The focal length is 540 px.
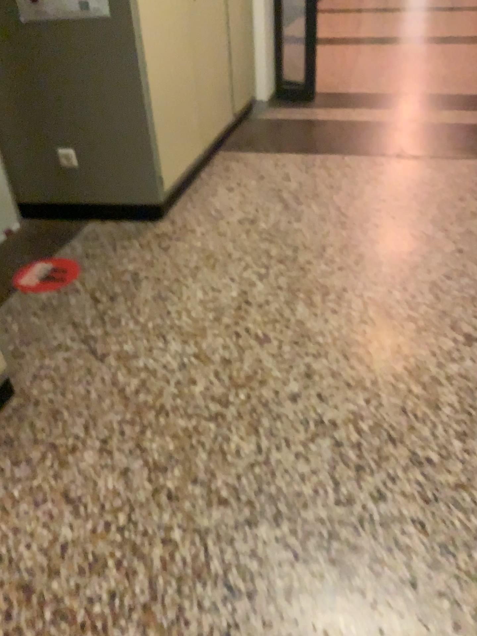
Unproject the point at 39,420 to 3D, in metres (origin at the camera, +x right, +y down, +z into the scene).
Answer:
(-0.64, 0.35, 1.74)

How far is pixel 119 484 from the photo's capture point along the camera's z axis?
1.52m

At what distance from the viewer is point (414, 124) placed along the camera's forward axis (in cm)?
396

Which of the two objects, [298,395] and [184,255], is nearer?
[298,395]

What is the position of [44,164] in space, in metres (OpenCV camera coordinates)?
(-1.00, -0.76, 2.77)

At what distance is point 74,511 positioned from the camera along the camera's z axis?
1.46 meters

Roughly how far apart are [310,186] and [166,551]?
2334 mm

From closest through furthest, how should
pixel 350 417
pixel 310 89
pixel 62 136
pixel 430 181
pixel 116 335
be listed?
1. pixel 350 417
2. pixel 116 335
3. pixel 62 136
4. pixel 430 181
5. pixel 310 89

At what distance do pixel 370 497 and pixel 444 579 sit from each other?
0.26 metres

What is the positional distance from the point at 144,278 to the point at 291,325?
2.44 feet

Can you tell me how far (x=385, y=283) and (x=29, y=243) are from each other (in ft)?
5.89

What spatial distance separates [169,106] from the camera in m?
2.73

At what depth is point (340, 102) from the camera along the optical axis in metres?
4.52

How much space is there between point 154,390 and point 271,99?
3.44 metres

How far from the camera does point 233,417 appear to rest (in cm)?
170

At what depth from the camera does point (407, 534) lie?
1.35 m

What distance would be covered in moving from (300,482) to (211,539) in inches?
11.5

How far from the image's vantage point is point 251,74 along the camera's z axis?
13.5 ft

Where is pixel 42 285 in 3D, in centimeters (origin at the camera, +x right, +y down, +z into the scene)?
(-88, -11, 241)

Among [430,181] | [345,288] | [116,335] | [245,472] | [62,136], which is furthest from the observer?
[430,181]

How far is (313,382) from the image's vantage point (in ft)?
5.93

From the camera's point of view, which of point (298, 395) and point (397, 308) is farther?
point (397, 308)

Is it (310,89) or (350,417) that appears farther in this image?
(310,89)
